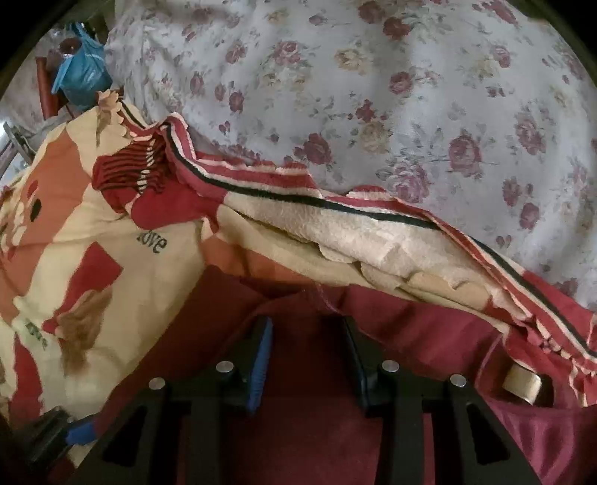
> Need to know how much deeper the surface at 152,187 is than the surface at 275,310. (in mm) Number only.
88
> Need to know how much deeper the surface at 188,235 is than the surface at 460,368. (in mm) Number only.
80
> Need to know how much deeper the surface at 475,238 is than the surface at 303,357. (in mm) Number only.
22
